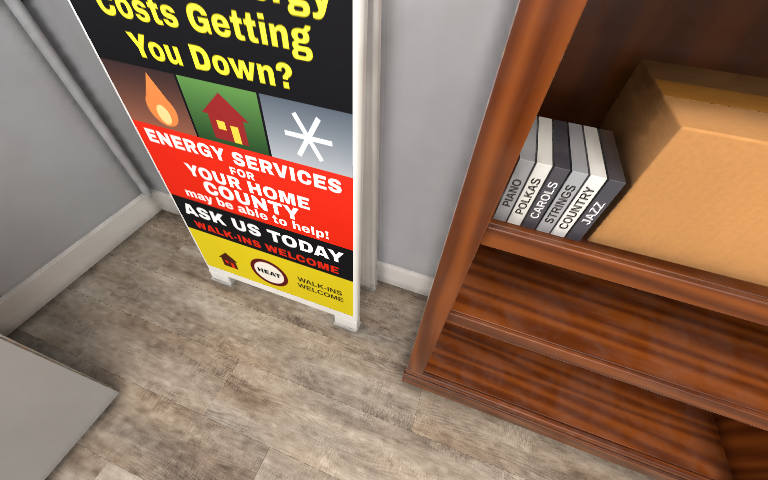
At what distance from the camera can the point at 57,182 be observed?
1.08 metres

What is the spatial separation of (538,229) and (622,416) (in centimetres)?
84.1

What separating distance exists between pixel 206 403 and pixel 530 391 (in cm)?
99.6

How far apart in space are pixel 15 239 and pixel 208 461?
97.1cm

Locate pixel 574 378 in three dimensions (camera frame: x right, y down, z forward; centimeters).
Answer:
(59.4, 43.2, 95.9)

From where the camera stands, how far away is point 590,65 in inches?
20.24

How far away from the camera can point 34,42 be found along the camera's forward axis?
0.92m

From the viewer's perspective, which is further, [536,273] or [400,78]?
[536,273]

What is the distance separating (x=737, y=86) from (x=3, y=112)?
5.453 feet

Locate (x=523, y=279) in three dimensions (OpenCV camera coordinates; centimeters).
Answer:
(32.4, 9.2, 71.4)

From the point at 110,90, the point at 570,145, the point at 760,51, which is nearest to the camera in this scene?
the point at 570,145

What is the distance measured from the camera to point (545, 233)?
1.452ft

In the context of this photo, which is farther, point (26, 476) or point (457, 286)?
point (26, 476)

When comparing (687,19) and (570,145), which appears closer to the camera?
(570,145)

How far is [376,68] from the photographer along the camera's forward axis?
0.57 meters

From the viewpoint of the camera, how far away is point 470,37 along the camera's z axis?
1.899 feet

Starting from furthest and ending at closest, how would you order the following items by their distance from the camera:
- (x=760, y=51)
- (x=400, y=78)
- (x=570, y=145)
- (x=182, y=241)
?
(x=182, y=241), (x=400, y=78), (x=760, y=51), (x=570, y=145)

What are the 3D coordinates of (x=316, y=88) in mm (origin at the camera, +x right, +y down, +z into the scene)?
(-121, -271, 550)

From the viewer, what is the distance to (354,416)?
951mm

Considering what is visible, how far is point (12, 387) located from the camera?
685 millimetres

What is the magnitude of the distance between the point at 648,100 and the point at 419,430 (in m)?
0.96

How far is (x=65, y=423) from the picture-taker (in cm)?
82.0

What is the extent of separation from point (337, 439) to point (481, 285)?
0.64m
